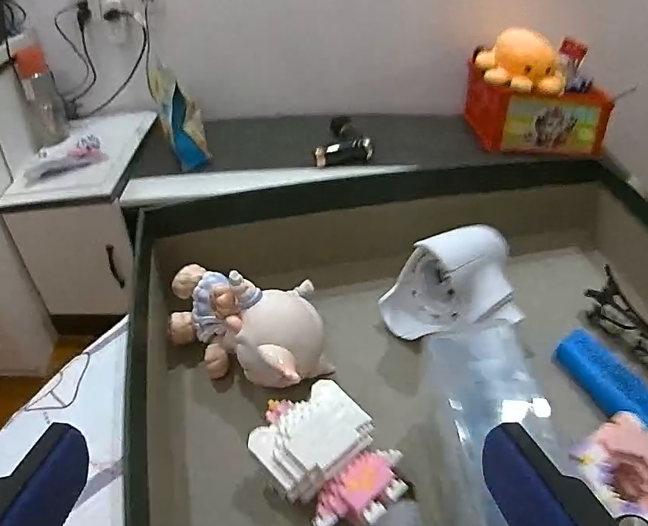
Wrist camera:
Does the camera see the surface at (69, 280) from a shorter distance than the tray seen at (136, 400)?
nope
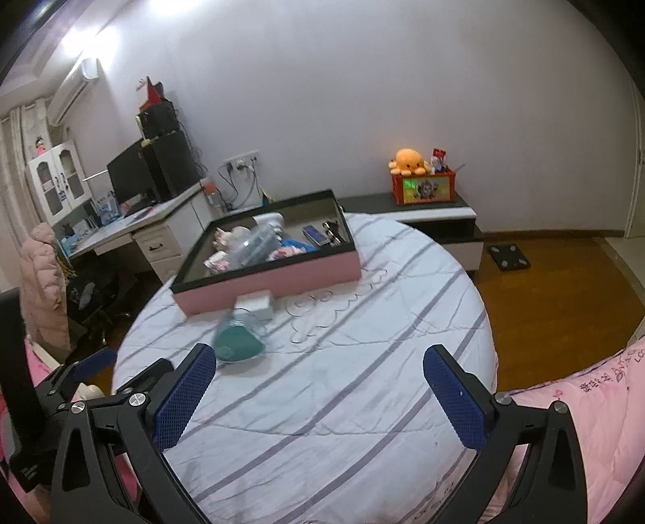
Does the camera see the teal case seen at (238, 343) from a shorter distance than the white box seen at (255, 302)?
yep
